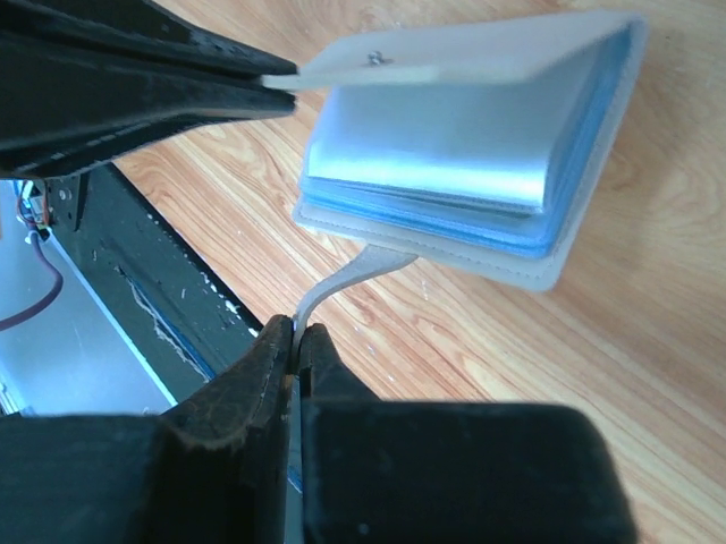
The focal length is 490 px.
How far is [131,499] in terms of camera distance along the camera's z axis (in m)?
0.029

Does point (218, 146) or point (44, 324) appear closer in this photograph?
point (218, 146)

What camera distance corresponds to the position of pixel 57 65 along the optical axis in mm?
85

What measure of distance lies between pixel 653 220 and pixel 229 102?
129mm

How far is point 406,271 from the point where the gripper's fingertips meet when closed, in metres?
0.077

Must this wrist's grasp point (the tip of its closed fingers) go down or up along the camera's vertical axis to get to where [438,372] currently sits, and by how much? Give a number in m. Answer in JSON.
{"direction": "down", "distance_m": 0.026}

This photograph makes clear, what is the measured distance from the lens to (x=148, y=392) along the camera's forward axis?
38.9cm

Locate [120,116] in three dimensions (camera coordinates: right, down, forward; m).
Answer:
(-0.051, -0.033, 0.098)

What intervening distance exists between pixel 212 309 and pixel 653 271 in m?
0.242

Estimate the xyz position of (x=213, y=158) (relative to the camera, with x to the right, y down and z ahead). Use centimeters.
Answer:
(-8.6, -6.5, 27.2)

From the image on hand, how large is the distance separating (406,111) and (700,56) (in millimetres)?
79

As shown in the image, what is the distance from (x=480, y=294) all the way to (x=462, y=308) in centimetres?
1.0

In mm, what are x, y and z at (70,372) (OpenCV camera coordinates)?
(-314, 108, 495)

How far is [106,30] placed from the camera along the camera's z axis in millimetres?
92

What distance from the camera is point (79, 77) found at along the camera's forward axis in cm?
8.9

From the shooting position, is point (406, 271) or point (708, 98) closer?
point (708, 98)

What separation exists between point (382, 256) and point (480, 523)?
0.419ft

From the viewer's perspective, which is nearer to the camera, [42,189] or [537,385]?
[537,385]

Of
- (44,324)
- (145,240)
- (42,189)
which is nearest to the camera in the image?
(145,240)

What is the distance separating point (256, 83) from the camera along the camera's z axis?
12.7cm

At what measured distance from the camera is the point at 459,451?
0.108 feet

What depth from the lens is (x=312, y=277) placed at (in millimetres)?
248

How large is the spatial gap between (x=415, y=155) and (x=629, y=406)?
11.1cm

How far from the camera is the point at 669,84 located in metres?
0.144

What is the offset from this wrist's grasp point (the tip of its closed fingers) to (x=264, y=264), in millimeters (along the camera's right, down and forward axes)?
(-35, -21, 119)

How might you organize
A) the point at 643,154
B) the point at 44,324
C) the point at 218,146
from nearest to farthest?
the point at 643,154
the point at 218,146
the point at 44,324

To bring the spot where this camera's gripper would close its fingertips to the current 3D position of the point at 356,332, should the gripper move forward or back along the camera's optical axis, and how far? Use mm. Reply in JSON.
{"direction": "forward", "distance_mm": 90}
